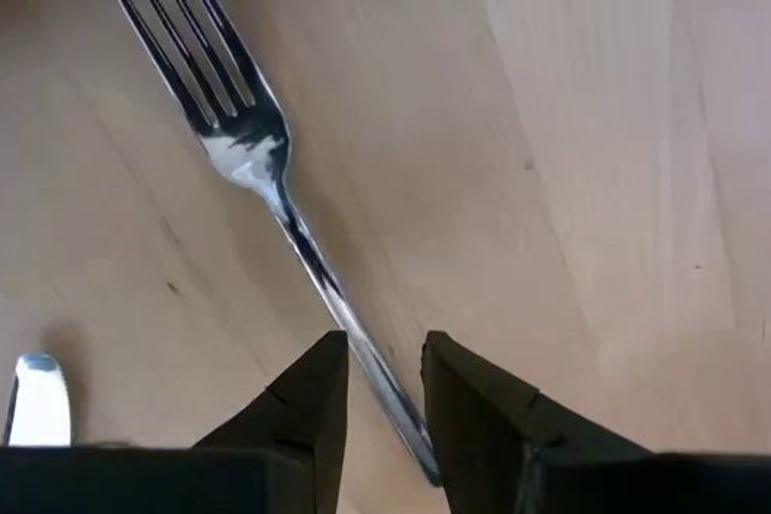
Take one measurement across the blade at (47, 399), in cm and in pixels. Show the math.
Actual size ≈ 1.5 cm
Edges: (11, 399), (68, 399)
Size in pixels = 68 - 11 = 57 px
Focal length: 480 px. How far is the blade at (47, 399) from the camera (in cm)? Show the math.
Depth = focal length · actual size / size in pixels = 480 · 1.5 / 57 = 12.6 cm
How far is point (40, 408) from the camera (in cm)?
13.5
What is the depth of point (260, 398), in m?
0.071
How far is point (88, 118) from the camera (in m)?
0.113
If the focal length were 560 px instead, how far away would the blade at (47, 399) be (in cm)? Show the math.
Depth = focal length · actual size / size in pixels = 560 · 1.5 / 57 = 14.7 cm
